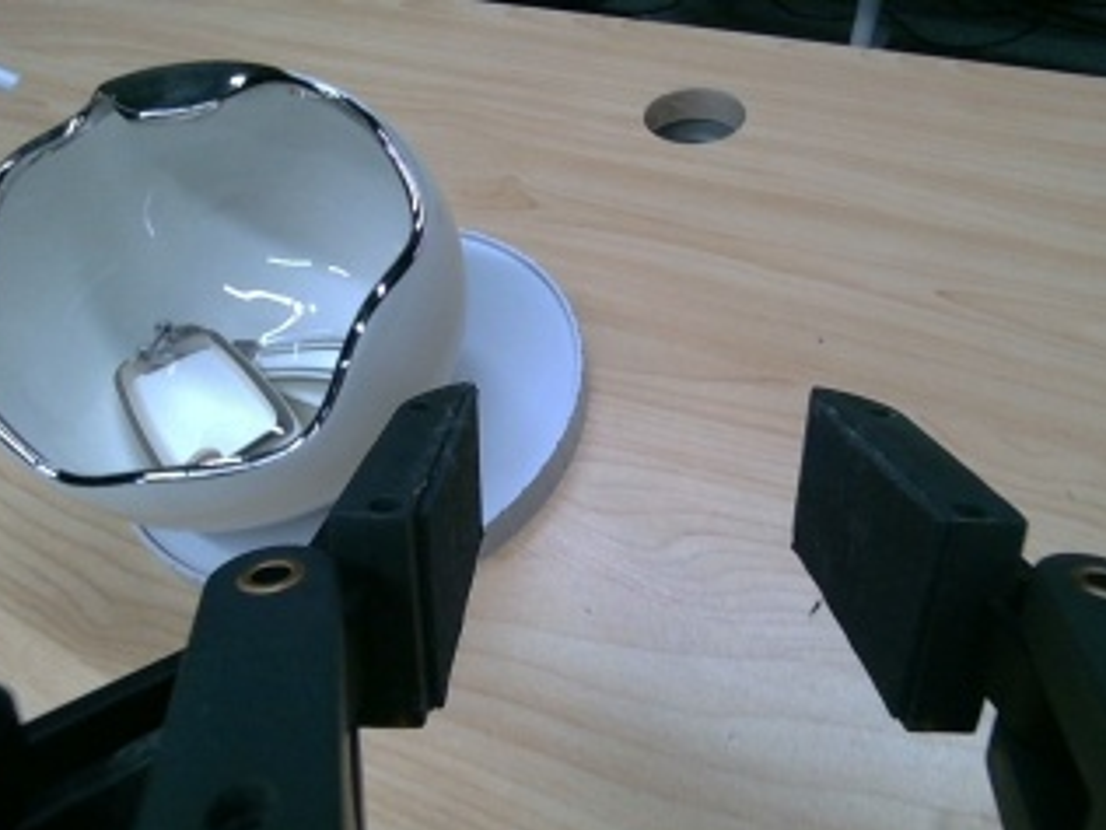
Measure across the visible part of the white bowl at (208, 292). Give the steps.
Physical size ≈ 12.5 cm
Edges: (33, 465), (377, 120)
Apparent size = √((377 − 33)² + (465 − 120)²) = 487 px
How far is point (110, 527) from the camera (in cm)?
26.1
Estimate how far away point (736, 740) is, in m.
0.20
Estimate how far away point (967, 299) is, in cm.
28.6
